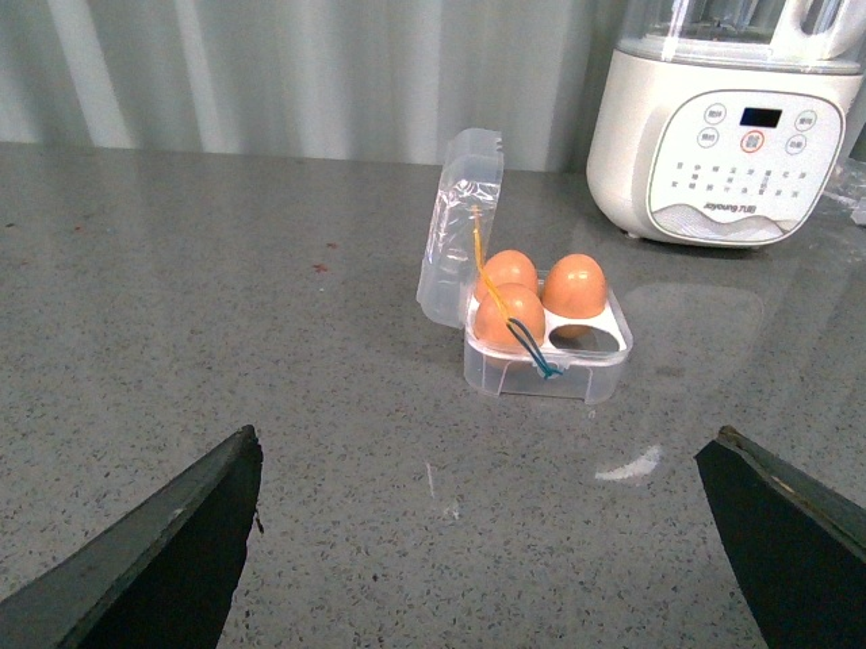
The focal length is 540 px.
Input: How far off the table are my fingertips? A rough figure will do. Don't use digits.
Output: Five inches
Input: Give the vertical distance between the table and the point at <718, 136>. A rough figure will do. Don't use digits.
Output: Five inches
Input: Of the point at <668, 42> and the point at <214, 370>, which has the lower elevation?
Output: The point at <214, 370>
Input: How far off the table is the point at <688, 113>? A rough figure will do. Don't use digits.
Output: Five inches
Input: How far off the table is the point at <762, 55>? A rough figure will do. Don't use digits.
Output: Seven inches
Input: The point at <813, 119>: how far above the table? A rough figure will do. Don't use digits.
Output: Five inches
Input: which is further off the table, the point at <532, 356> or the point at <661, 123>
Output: The point at <661, 123>
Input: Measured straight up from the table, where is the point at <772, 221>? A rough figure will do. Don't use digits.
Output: Two inches
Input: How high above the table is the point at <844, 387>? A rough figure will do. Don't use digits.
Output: Zero inches
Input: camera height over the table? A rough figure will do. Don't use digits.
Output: Eight inches
